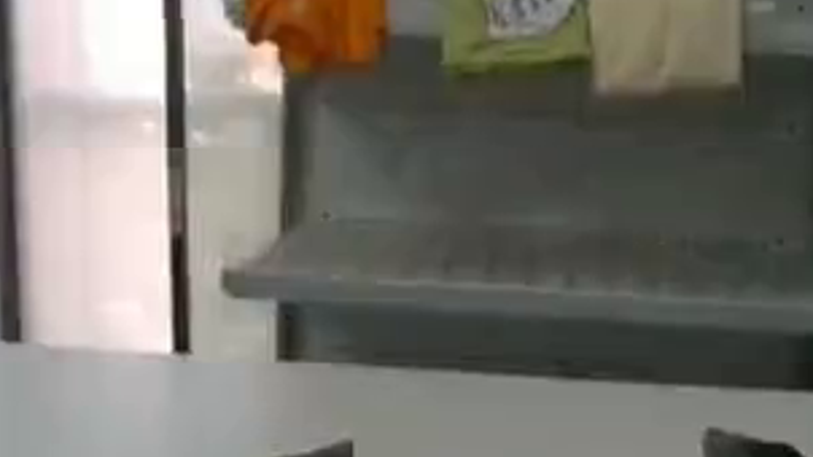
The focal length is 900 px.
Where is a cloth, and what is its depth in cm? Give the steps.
Location: (668, 9)
Opposite edges: (593, 32), (741, 32)
Apparent span = 741 - 593 = 148 px
True span ≈ 18.8 cm
Depth = focal length × true span / apparent span = 900 × 18.8 / 148 = 114.3 cm
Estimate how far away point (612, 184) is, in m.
1.53
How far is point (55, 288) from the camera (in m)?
1.90
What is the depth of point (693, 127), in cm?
150.8
